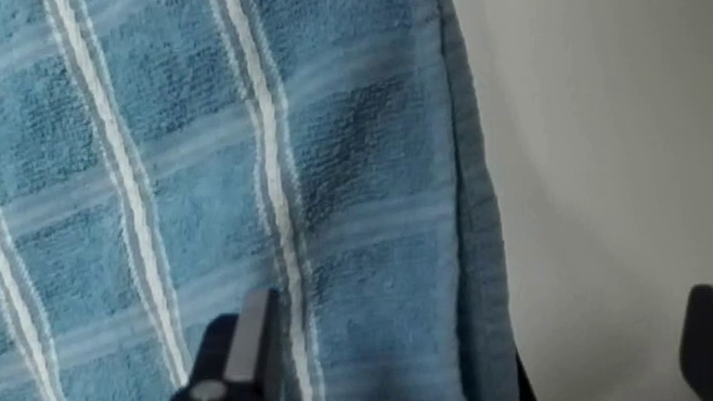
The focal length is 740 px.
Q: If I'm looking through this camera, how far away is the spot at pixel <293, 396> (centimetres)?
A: 23.8
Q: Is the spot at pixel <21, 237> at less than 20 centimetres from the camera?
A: no
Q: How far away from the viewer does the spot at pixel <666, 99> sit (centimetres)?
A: 21.7
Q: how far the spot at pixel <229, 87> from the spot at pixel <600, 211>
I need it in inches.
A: 4.7
